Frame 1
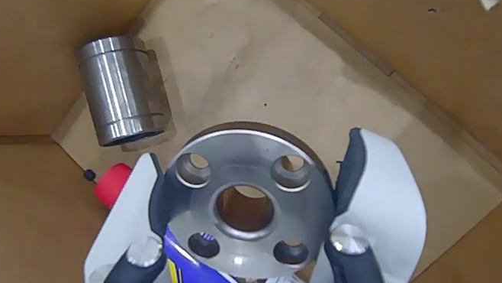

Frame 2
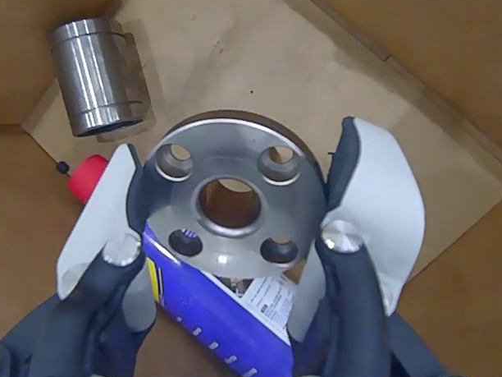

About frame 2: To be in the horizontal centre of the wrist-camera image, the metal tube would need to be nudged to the right.
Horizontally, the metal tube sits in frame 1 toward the left.
